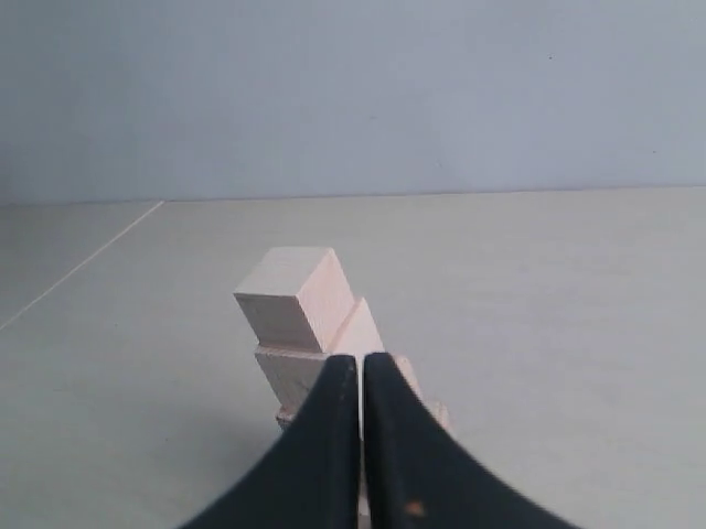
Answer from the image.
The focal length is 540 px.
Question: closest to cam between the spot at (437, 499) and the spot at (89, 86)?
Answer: the spot at (437, 499)

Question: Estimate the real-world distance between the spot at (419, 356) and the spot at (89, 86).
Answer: 30 inches

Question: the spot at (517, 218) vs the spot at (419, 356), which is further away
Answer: the spot at (517, 218)

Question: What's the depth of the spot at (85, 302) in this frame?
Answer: 32 inches

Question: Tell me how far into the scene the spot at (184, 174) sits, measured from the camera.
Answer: 38 inches

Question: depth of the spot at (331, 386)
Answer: 4 inches

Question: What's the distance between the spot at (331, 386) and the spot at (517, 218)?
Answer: 23 inches

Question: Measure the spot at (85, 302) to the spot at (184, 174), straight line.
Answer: 11 inches

